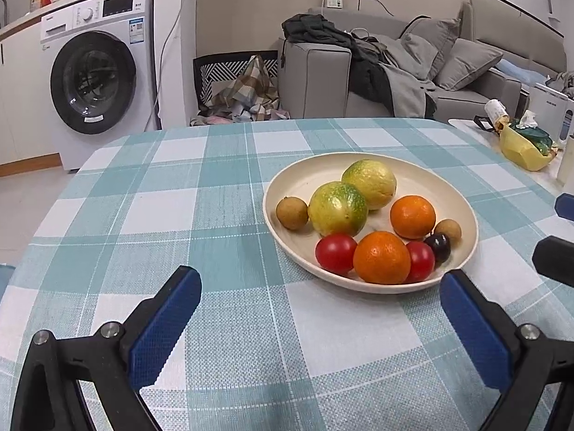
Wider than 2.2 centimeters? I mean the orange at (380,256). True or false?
True
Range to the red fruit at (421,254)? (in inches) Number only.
8.1
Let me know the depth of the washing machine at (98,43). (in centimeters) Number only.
87.4
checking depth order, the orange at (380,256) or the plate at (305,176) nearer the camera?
orange
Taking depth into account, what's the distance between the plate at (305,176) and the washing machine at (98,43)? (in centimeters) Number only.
128.4
